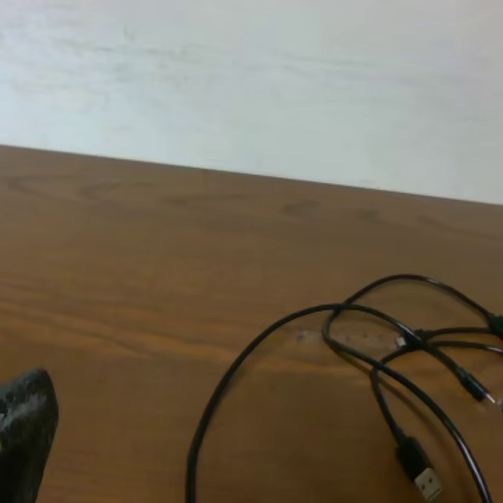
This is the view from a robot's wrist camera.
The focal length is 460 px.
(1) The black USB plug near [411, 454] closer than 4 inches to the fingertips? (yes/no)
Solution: No
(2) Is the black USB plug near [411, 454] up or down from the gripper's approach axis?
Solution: Down
